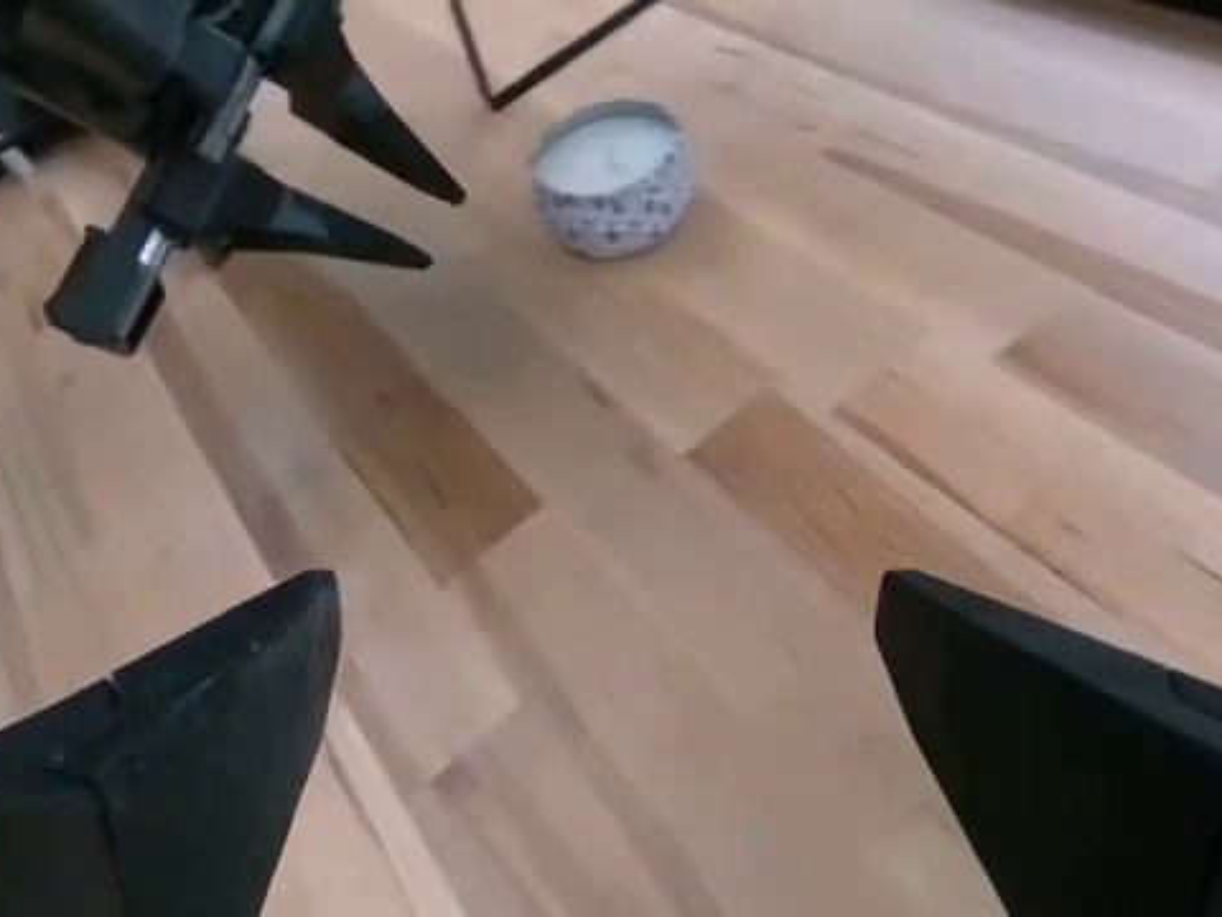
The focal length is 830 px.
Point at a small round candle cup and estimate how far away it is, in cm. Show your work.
Location: (614, 182)
Endpoints: (535, 200), (685, 160)
Span in pixels = sqrt((685 - 535)^2 + (200 - 160)^2) = 155 px
Real span: about 5.8 cm
Depth = focal length * real span / span in pixels = 830 * 5.8 / 155 = 31.1 cm
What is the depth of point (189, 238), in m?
0.260
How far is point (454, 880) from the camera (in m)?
0.217
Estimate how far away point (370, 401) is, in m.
0.324
